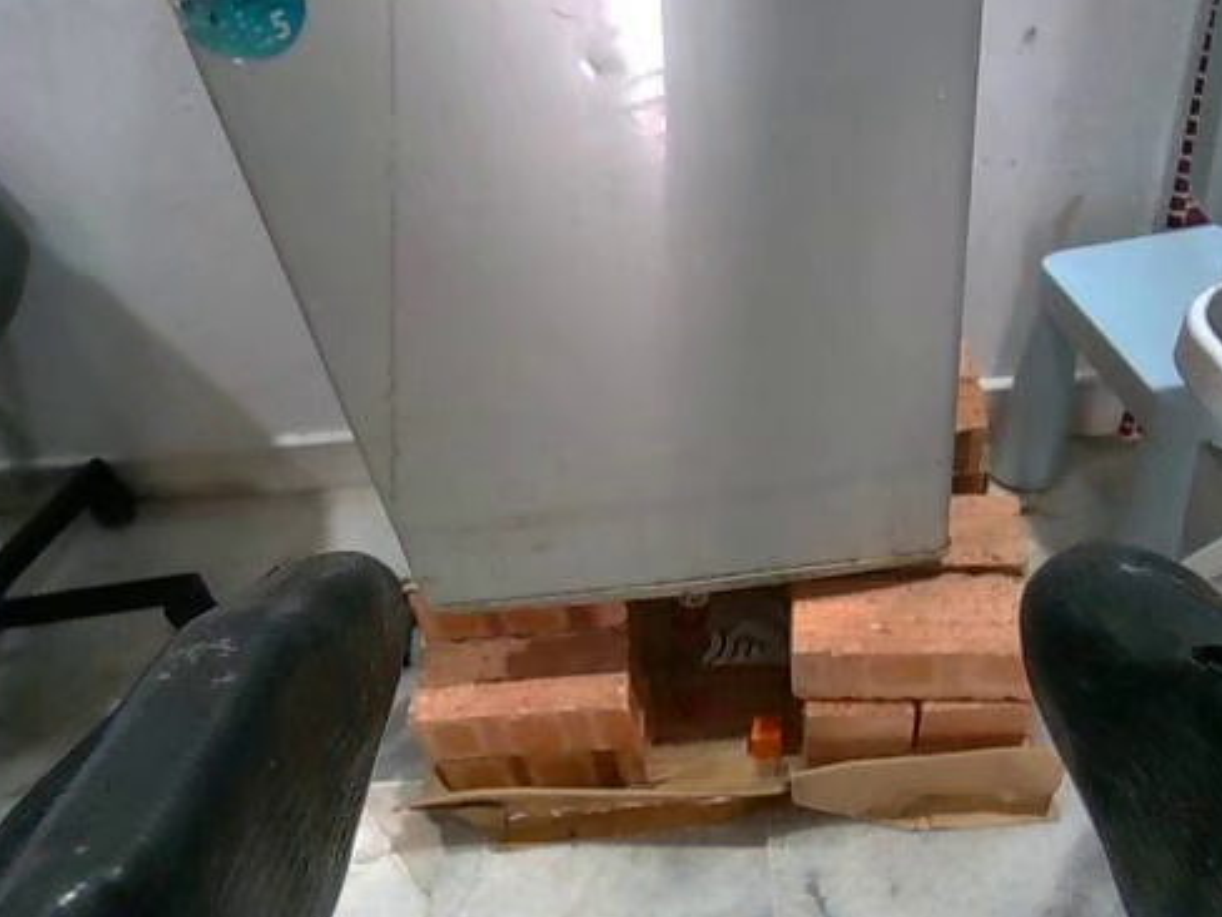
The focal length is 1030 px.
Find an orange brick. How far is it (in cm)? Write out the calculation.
Position in the image: (837, 730)
Edge pixels: (805, 734), (912, 734)
Size in pixels = 912 − 805 = 107 px
Actual size ≈ 9.0 cm
Depth = focal length × actual size ÷ size in pixels = 1030 × 9.0 ÷ 107 = 86.6 cm
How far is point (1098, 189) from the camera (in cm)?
104.5
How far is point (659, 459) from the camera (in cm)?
76.5
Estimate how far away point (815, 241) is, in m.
0.648
